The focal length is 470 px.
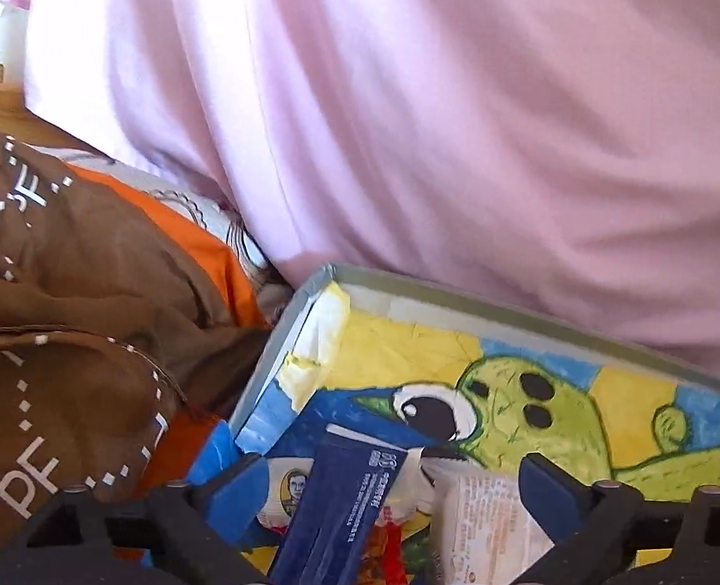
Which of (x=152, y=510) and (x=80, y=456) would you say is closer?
(x=152, y=510)

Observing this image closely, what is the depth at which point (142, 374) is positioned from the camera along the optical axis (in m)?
0.18

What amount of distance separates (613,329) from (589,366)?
0.118 ft

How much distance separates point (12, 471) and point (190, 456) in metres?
0.09

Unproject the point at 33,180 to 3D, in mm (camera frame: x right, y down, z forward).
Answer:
(-180, -67, 210)

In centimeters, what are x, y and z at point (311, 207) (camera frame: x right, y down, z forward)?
(-3.3, -5.7, 31.4)

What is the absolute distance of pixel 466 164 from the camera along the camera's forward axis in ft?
0.91

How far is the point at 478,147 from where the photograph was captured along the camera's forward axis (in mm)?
276

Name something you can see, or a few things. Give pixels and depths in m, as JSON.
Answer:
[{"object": "dark blue snack bar", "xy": [335, 518], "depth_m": 0.184}, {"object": "brown cloth", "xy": [11, 303], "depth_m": 0.155}, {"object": "painted green cartoon creature", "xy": [540, 417], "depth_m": 0.266}, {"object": "white printed packet", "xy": [483, 528], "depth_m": 0.181}]

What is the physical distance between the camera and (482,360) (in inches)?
11.60

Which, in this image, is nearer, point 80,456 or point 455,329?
point 80,456

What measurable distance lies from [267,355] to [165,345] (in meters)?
0.06

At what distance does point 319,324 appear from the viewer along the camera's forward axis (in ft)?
0.94

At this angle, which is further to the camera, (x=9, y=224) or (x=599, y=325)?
(x=599, y=325)

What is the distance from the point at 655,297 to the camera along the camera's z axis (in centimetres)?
28.8

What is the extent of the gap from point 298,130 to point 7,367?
0.22 metres

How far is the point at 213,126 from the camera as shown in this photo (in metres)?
0.28

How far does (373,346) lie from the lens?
29.6cm
